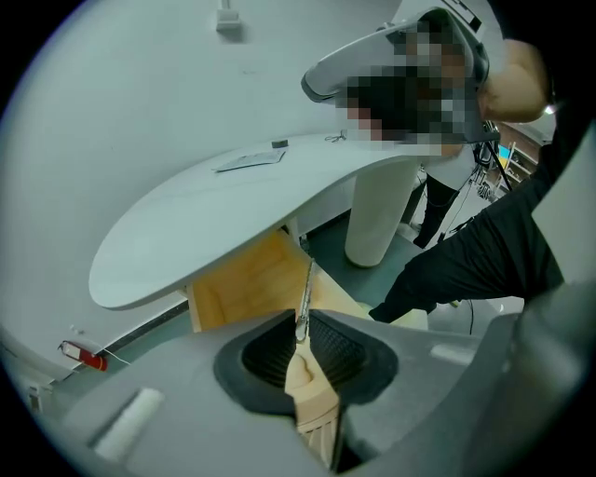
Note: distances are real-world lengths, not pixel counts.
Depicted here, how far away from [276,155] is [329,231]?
98.4 centimetres

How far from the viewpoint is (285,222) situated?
0.116 m

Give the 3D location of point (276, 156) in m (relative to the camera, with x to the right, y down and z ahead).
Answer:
(-0.052, -0.183, 0.277)

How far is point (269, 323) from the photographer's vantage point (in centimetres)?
8.1

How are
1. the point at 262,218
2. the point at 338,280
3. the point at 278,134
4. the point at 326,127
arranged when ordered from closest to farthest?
the point at 262,218 → the point at 278,134 → the point at 326,127 → the point at 338,280

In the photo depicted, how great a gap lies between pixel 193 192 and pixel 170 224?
0.296 feet

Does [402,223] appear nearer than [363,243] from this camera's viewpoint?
No

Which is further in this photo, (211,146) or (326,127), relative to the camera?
(326,127)

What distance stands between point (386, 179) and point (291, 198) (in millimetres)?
565

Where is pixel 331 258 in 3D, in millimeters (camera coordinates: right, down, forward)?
(237, 137, 1017)

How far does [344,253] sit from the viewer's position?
1033mm

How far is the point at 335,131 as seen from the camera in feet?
2.343

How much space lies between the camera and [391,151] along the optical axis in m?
0.286

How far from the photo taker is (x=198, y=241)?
4.02 inches

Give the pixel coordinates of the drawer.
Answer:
[244,281]

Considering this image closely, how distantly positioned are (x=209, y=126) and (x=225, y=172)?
383mm

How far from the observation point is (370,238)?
0.739m

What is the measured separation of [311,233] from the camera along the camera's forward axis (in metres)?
1.166
